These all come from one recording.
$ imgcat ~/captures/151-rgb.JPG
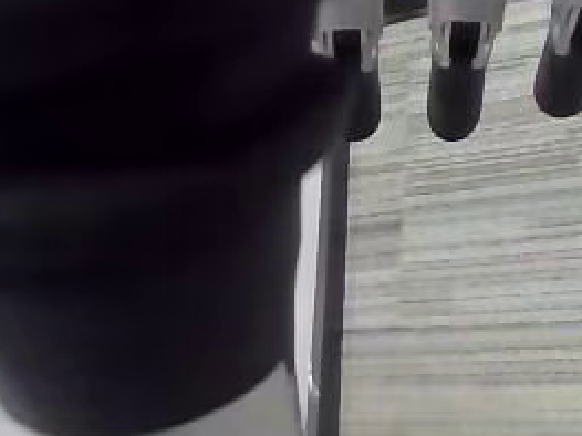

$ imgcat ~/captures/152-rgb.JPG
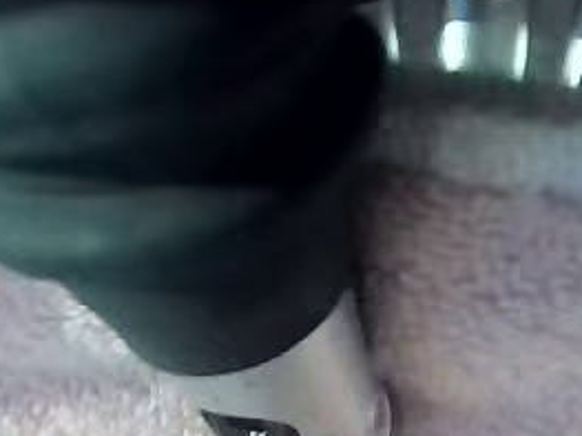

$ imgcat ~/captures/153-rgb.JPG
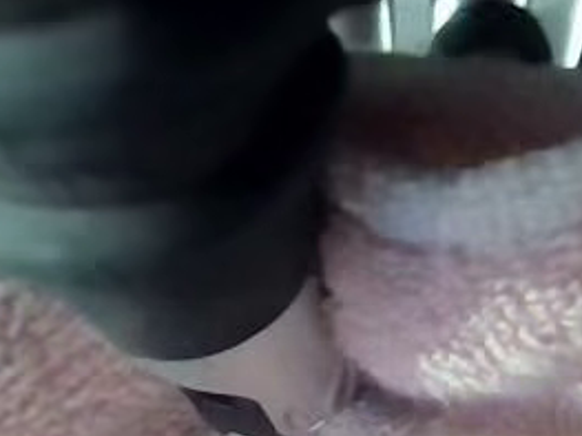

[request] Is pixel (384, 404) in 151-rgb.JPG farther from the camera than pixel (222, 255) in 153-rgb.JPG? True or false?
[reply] true
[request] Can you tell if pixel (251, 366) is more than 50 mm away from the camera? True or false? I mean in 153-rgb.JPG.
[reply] true
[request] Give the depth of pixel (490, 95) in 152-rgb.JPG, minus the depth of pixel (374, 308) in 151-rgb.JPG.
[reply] -556 mm
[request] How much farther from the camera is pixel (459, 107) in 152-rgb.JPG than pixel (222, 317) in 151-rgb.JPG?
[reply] 39 mm
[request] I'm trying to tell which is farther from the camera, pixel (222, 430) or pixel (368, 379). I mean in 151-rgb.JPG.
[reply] pixel (368, 379)
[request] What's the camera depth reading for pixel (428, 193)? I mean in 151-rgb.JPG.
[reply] 678 mm
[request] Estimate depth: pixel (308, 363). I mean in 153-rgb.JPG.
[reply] 89 mm
